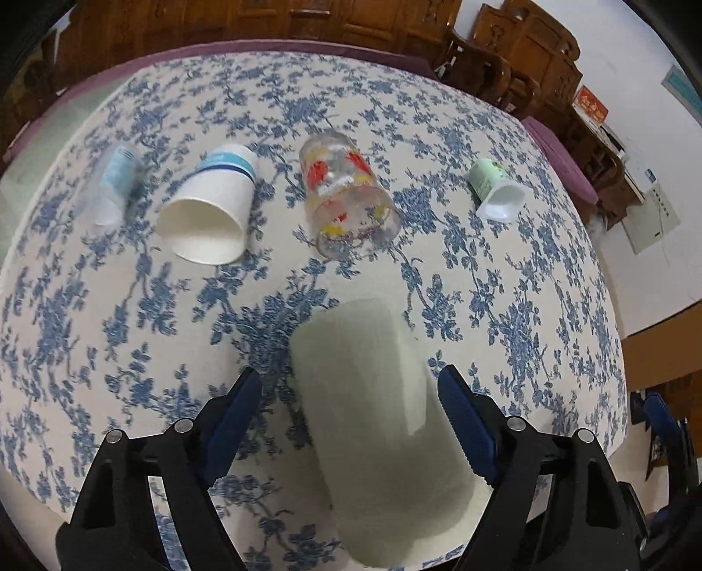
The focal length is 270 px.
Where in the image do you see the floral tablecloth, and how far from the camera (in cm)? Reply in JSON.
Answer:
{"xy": [505, 285], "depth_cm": 25.5}

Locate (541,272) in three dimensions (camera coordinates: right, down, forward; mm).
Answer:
(245, -34, 283)

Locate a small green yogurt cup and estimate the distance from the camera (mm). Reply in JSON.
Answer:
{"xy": [496, 189], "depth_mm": 248}

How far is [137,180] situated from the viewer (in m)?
0.20

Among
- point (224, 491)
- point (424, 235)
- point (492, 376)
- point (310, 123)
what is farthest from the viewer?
point (310, 123)

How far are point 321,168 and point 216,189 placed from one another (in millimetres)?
80

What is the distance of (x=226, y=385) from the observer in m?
0.16

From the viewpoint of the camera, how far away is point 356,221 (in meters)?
0.23

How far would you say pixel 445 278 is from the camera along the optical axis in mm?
237

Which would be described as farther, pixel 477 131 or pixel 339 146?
pixel 477 131

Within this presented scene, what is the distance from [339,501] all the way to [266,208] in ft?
0.80

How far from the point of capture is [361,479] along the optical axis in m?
0.15

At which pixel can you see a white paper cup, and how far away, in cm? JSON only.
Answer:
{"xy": [211, 211], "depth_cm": 15.3}

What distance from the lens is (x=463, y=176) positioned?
1.024ft

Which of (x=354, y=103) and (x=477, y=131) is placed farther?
(x=477, y=131)

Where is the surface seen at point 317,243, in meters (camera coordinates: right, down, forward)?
(-0.027, -0.046, 0.220)

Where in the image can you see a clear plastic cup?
(112,184)

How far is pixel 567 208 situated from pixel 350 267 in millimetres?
487

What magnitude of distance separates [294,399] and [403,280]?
13.1 cm

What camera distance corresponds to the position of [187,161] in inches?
8.87

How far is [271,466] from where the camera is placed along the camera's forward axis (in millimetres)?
151

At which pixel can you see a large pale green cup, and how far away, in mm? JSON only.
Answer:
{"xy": [377, 422], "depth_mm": 163}
